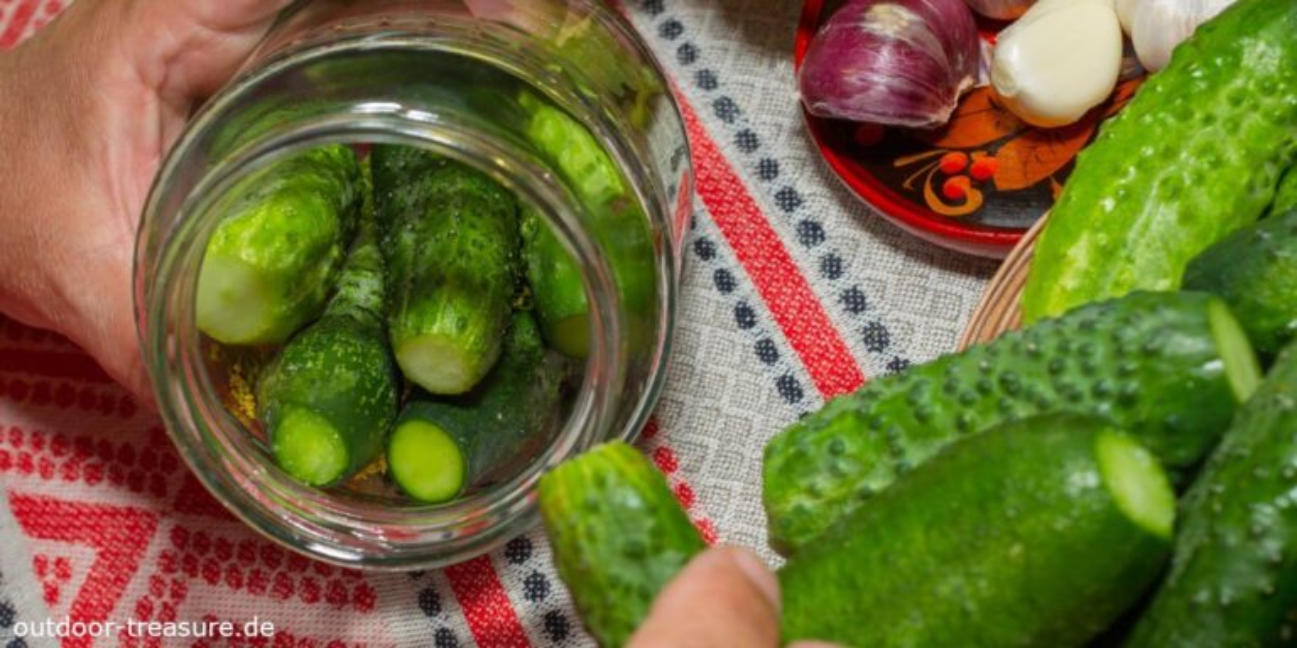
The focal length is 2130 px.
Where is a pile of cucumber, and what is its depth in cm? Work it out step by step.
Pixel: (414, 306)
Edges: (218, 346), (651, 248)
Size in the image = √((651 - 218)² + (346 - 248)²) = 444 px
Real size ≈ 10.2 cm
Depth = focal length × real size / size in the image = 2130 × 10.2 / 444 = 48.9 cm
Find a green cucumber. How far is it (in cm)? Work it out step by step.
Pixel: (1010, 380)
Edges: (764, 471), (1247, 340)
Size in the image = √((1247 - 764)² + (471 - 340)²) = 500 px
Real size ≈ 10.4 cm
Depth = focal length × real size / size in the image = 2130 × 10.4 / 500 = 44.3 cm
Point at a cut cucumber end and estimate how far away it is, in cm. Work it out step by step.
Pixel: (1137, 483)
Edges: (1103, 432), (1169, 539)
Size in the image = √((1169 - 1103)² + (539 - 432)²) = 126 px
Real size ≈ 2.4 cm
Depth = focal length × real size / size in the image = 2130 × 2.4 / 126 = 40.6 cm
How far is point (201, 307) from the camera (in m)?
0.479
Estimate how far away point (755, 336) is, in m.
0.590
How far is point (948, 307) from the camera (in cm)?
58.4
